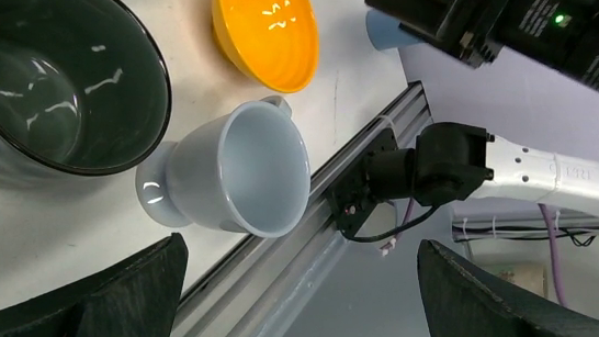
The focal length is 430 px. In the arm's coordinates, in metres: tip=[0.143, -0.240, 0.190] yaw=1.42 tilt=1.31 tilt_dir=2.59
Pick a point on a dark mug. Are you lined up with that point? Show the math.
Dark mug: pixel (69, 85)
Going straight down, the gripper lands at: (53, 259)
Offset right in the picture ≈ -0.014 m, ignoring height (the point only appears right of the landing spot because of the viewpoint)
Offset up in the picture ≈ 0.101 m
Picture right, in the arm's axes = (cos(yaw), sin(yaw)) = (cos(1.42), sin(1.42)) = (0.150, 0.989)
Picture up, in the arm's axes = (-sin(yaw), cos(yaw)) = (-0.989, 0.150)
Move = offset right × picture right + offset up × picture up = -0.014 × (0.150, 0.989) + 0.101 × (-0.989, 0.150) = (-0.102, 0.001) m
Goal = tip + move = (0.143, -0.240) + (-0.102, 0.001) = (0.041, -0.239) m
Length of the move = √((-0.102)² + 0.001²) = 0.102 m
Lined up (within 0.02 m)? 0.102 ≥ 0.02, so no
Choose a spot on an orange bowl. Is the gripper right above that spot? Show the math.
Orange bowl: pixel (264, 24)
Going straight down, the gripper lands at: (53, 259)
Offset right in the picture ≈ 0.142 m
Offset up in the picture ≈ 0.226 m
Picture right, in the arm's axes = (cos(yaw), sin(yaw)) = (cos(1.42), sin(1.42)) = (0.150, 0.989)
Picture up, in the arm's axes = (-sin(yaw), cos(yaw)) = (-0.989, 0.150)
Move = offset right × picture right + offset up × picture up = 0.142 × (0.150, 0.989) + 0.226 × (-0.989, 0.150) = (-0.202, 0.174) m
Goal = tip + move = (0.143, -0.240) + (-0.202, 0.174) = (-0.059, -0.066) m
Length of the move = √((-0.202)² + 0.174²) = 0.267 m
Lined up (within 0.02 m)? 0.267 ≥ 0.02, so no
